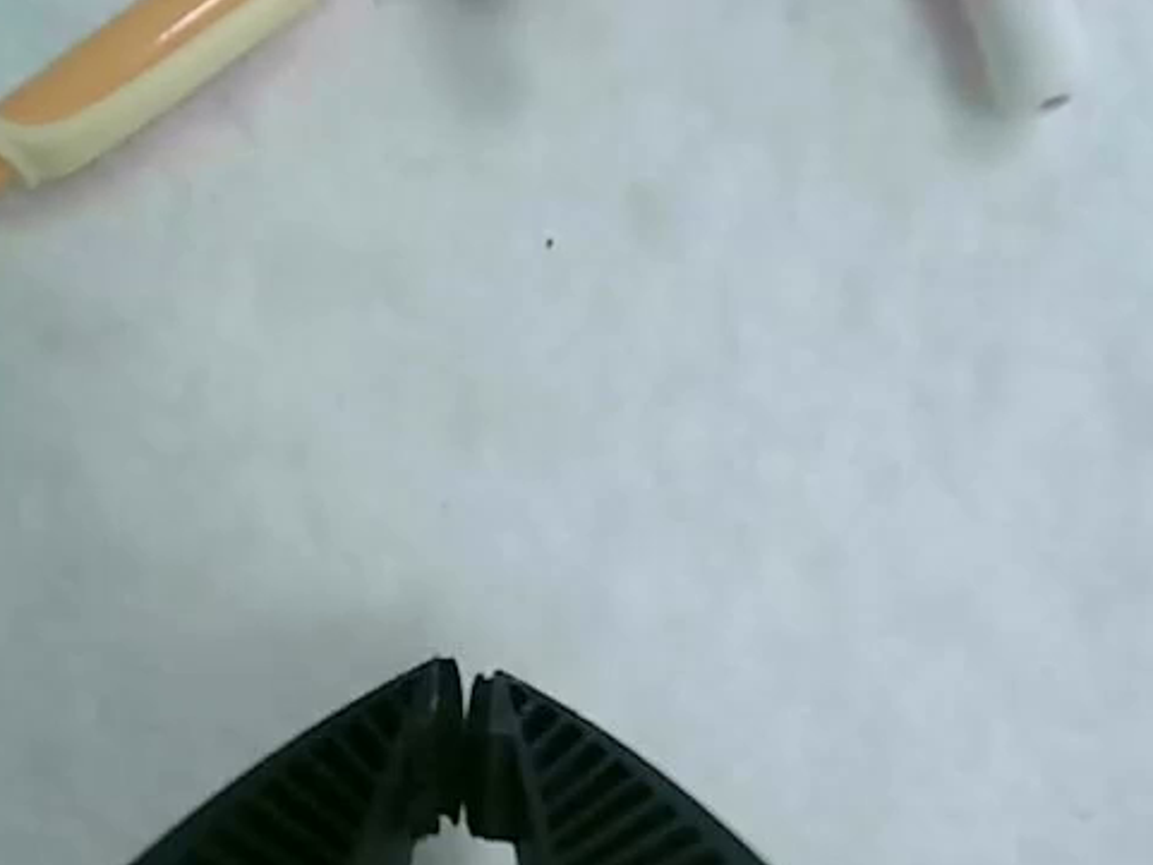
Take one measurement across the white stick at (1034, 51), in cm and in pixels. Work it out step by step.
Physical size ≈ 1.3 cm
Edge pixels: (984, 51), (1082, 51)
Apparent size = 1082 − 984 = 98 px
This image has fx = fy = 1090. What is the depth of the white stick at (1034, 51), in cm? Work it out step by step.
Distance = focal length × physical size / apparent size = 1090 × 1.3 / 98 = 14.5 cm
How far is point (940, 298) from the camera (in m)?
0.147
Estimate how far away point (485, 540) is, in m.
0.147
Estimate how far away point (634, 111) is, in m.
0.151
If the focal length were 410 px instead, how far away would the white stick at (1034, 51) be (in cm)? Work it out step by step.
Distance = focal length × physical size / apparent size = 410 × 1.3 / 98 = 5.4 cm
